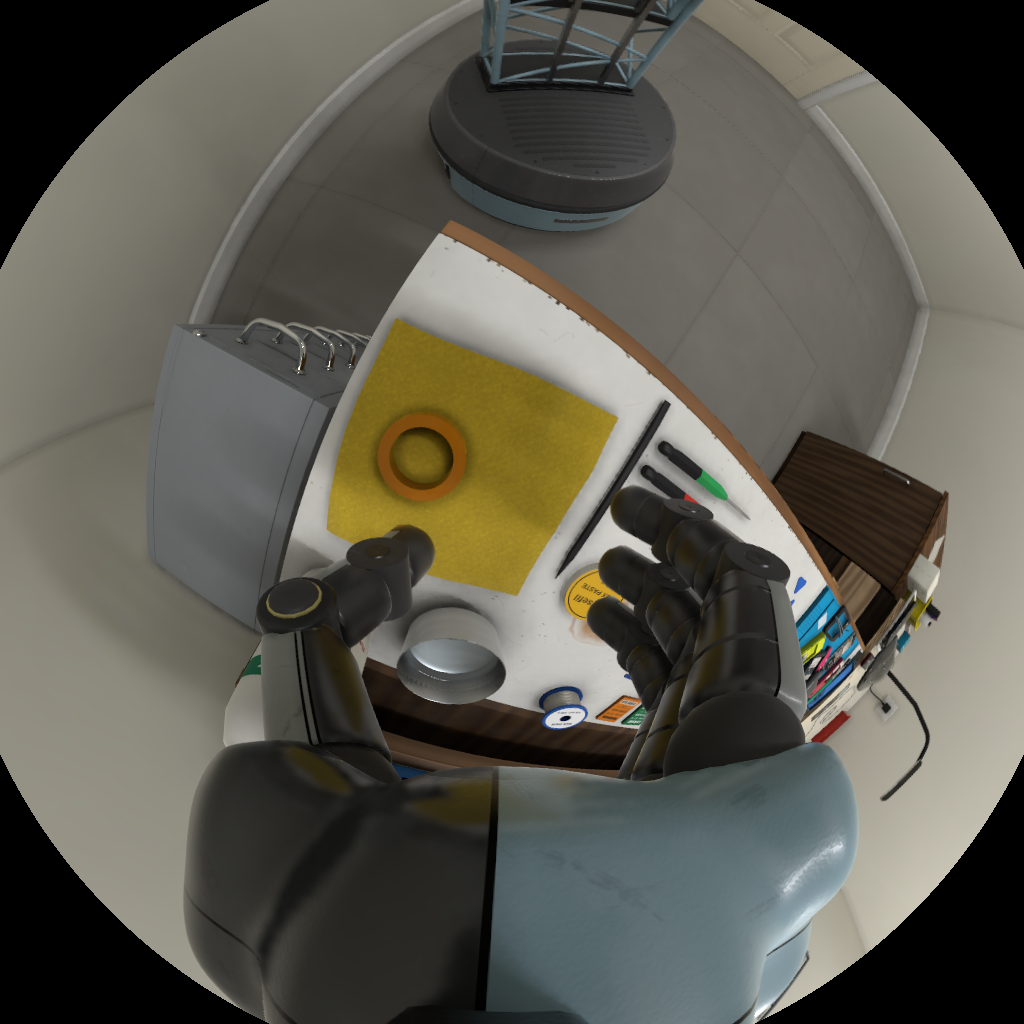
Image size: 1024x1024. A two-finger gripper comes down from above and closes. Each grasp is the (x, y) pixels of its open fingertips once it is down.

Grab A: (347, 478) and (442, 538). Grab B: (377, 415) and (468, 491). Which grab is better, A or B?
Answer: B

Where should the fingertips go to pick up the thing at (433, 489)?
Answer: [[370, 426], [475, 484]]

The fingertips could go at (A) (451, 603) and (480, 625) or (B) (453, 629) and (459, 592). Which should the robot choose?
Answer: B

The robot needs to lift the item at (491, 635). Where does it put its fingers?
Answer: [[396, 615], [510, 622]]

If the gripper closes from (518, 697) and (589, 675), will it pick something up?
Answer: No

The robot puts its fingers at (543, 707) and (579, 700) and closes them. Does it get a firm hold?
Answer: No

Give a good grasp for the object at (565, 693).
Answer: [[530, 709], [592, 694]]

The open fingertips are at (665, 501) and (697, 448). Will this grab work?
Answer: No

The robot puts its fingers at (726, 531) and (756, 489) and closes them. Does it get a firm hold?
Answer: No

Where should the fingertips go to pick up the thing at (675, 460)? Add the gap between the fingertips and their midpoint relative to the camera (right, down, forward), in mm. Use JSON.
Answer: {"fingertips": [[702, 505], [717, 461]], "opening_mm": 37, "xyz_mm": [152, -22, 231]}

